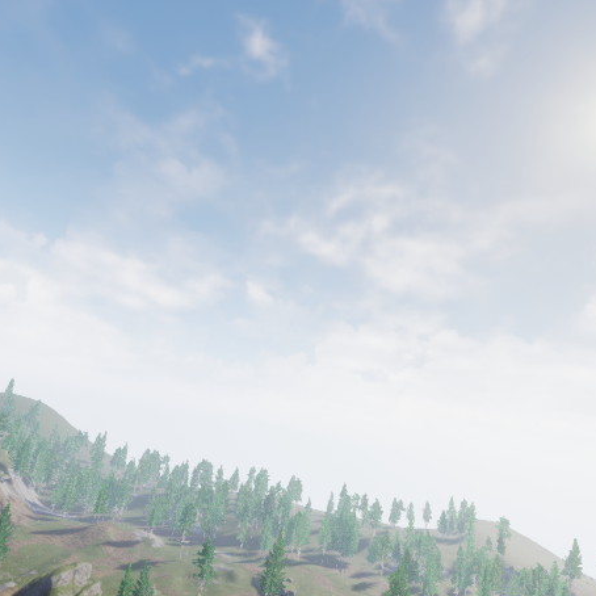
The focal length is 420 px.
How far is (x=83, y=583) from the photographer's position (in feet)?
221

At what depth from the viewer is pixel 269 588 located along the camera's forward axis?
7342 centimetres

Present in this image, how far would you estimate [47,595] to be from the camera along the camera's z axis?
193 feet

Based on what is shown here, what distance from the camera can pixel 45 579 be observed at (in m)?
61.1
